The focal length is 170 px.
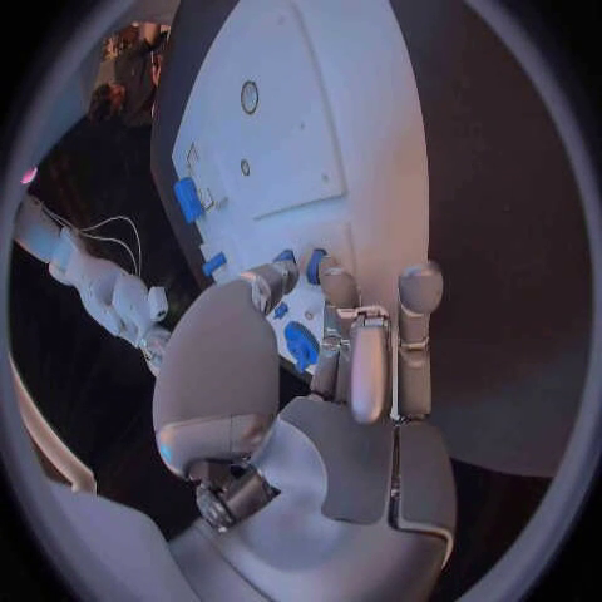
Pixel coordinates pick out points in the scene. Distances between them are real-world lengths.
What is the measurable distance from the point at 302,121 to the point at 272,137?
0.095ft

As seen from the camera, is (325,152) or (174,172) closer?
(325,152)

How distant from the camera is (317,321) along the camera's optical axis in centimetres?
19.9

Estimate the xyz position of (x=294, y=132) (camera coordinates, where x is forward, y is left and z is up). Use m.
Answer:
(0.092, 0.006, 0.090)

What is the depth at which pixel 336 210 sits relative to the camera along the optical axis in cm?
11.2

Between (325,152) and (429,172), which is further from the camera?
(325,152)

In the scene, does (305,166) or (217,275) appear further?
(217,275)

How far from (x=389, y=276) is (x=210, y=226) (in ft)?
0.924

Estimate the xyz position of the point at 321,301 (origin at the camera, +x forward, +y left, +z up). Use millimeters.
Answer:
(175, -19, 0)

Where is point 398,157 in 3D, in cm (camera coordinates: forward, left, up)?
(7.2, -5.1, 6.2)

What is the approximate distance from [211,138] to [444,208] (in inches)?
8.81

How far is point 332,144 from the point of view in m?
0.085

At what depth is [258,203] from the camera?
14.9 centimetres

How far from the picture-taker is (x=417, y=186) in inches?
2.88

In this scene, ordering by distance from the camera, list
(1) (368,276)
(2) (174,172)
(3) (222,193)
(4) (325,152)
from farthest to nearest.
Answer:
(2) (174,172) > (3) (222,193) > (1) (368,276) > (4) (325,152)

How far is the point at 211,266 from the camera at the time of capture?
234 mm

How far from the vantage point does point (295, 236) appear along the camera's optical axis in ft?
0.479

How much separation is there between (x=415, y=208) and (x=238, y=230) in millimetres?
194

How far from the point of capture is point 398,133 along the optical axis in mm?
65

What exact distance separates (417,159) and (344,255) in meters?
0.072

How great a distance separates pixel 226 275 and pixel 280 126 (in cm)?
24.1

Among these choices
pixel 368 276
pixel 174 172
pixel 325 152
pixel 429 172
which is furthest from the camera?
pixel 174 172

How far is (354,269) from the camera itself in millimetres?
125
